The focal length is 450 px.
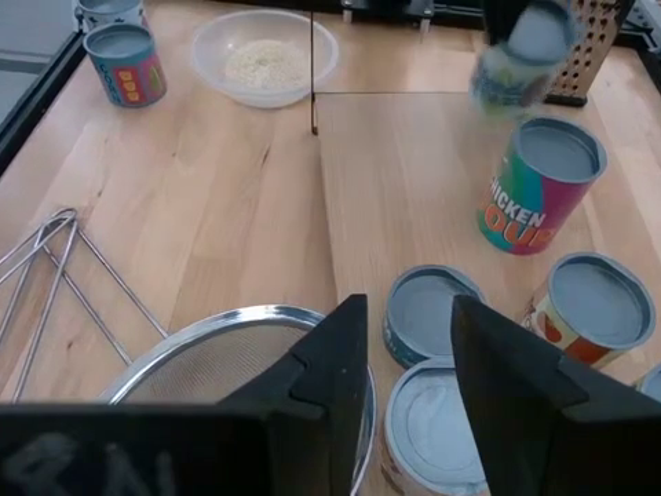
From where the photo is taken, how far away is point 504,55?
1.048 feet

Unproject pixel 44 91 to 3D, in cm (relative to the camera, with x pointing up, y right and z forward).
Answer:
(16.6, -30.1, 49.8)

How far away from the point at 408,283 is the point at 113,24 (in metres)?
0.410

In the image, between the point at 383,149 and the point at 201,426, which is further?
the point at 383,149

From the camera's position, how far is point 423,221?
0.357 m

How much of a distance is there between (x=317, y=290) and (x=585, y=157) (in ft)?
0.729

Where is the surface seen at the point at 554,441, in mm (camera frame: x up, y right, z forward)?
(-26, 30, 57)

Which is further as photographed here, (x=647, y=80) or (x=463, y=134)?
(x=647, y=80)

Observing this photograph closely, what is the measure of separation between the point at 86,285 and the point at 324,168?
0.211 meters

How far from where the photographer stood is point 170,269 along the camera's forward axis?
0.376 metres

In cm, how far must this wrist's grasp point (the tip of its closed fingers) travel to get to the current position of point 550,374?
4.5

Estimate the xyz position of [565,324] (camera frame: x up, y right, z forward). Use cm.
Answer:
(-4.5, 14.0, 25.5)

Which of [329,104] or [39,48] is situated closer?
[329,104]

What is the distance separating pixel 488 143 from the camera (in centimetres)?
41.0

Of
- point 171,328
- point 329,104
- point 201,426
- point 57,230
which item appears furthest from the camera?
point 329,104

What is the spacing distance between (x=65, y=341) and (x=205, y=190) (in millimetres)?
168

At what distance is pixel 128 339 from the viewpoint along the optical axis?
33.8cm

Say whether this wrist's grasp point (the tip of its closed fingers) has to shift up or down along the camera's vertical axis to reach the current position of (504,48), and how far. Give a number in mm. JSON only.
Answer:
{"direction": "up", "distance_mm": 164}

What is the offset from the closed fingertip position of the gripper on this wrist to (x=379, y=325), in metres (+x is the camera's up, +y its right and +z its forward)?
(-0.034, 0.014, 0.196)

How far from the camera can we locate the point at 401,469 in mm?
212

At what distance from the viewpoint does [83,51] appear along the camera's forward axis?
1.811 feet

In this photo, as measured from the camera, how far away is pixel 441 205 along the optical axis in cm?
36.6

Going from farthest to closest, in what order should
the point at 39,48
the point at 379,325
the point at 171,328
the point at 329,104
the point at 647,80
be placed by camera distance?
1. the point at 39,48
2. the point at 647,80
3. the point at 329,104
4. the point at 171,328
5. the point at 379,325

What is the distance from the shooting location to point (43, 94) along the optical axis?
495mm

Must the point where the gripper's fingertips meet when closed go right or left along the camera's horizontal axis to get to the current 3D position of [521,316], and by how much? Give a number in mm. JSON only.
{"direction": "right", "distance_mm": 117}

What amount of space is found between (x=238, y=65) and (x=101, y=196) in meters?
0.212

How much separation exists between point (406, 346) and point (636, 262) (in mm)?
266
